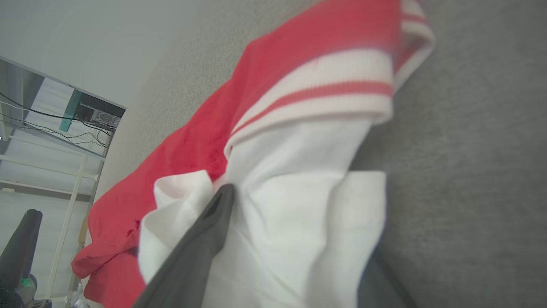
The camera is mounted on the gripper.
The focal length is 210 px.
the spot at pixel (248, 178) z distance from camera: 4 inches.
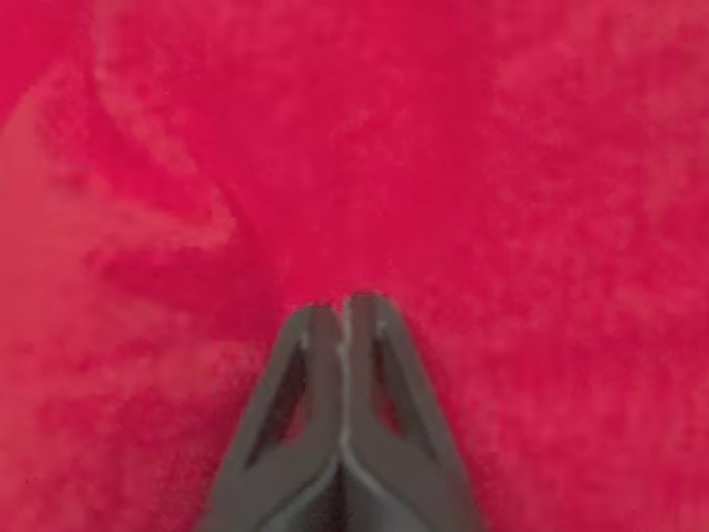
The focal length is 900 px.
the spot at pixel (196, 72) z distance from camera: 5 inches.
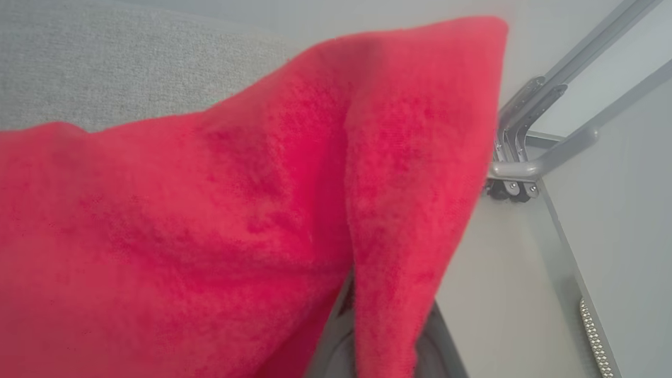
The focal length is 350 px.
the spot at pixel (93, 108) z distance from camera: 8 inches.
